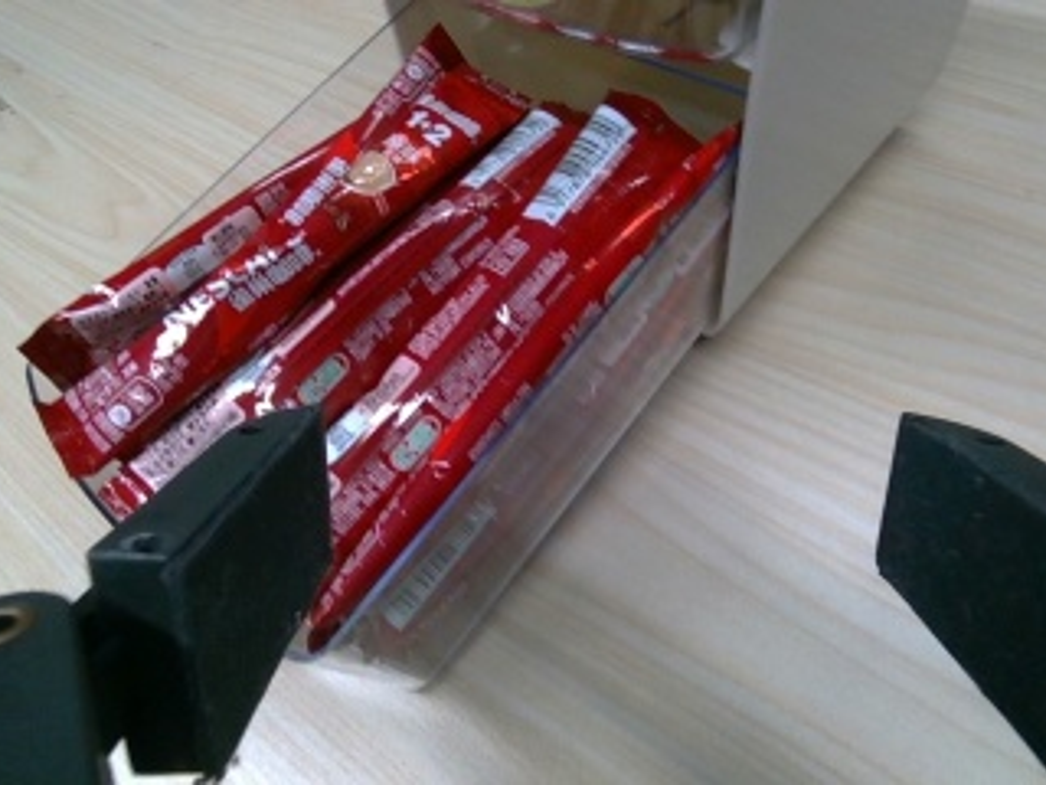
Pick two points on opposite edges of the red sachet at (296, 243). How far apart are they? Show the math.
True span ≈ 14.6 cm
Edge pixels: (60, 452), (485, 78)
Apparent span = √((485 − 60)² + (452 − 78)²) = 566 px
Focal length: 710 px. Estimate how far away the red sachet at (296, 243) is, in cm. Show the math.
Depth = focal length × true span / apparent span = 710 × 14.6 / 566 = 18.3 cm
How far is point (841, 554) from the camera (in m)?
0.191
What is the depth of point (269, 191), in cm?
19.8
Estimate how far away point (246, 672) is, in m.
0.073
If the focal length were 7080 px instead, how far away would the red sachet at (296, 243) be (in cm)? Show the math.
Depth = focal length × true span / apparent span = 7080 × 14.6 / 566 = 182.6 cm
